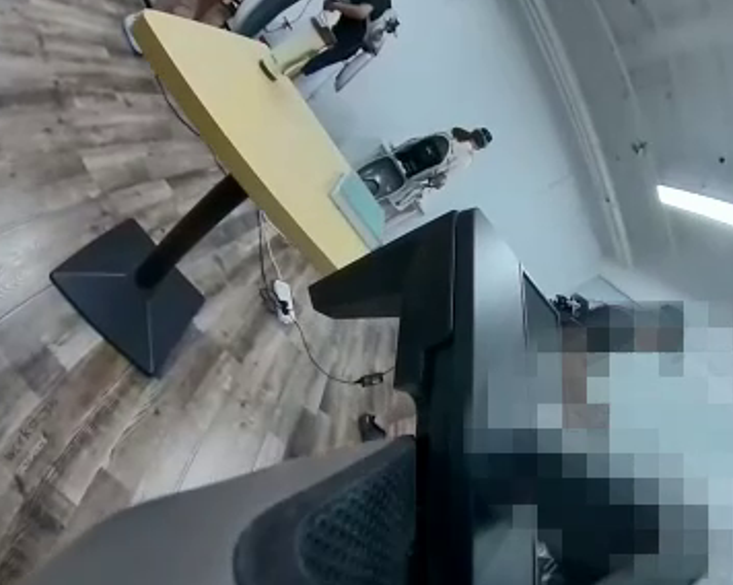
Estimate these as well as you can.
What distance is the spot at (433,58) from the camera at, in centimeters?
Close to 284.7 centimeters.
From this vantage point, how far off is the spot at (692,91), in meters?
Depth: 1.608 meters.
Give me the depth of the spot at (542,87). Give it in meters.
The depth is 2.770 meters.
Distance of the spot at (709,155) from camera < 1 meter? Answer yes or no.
no
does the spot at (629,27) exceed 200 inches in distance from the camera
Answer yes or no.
no
